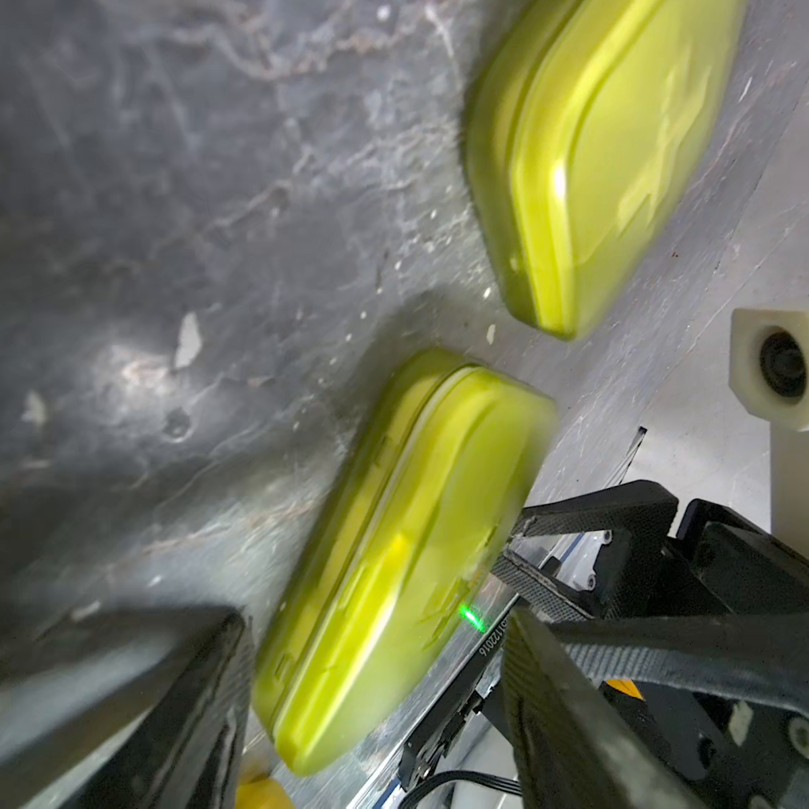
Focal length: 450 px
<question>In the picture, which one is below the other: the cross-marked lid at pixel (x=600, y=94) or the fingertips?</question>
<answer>the fingertips</answer>
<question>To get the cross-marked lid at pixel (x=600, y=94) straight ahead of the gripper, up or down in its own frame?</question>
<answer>up</answer>
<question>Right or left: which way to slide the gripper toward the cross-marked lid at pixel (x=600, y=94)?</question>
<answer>right</answer>
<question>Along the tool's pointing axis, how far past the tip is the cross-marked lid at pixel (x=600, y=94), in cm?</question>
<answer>1.8 centimeters</answer>
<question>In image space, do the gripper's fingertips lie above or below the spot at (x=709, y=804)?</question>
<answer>above</answer>
